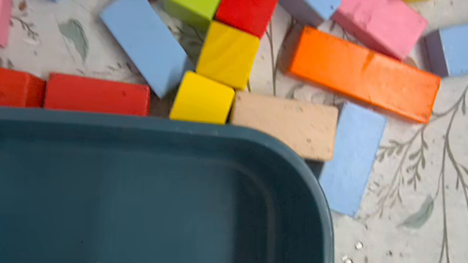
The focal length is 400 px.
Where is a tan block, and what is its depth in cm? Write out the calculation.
Position in the image: (300, 122)
Edge pixels: (230, 117), (334, 135)
Span in the image = sqrt((334 - 230)^2 + (135 - 117)^2) = 106 px
True span ≈ 5.7 cm
Distance from the camera = focal length * true span / span in the image = 400 * 5.7 / 106 = 21.5 cm
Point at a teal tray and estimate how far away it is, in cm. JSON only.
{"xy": [162, 233], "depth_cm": 23.7}
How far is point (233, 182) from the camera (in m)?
0.238
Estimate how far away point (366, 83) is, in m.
0.233
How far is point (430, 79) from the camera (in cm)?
23.4
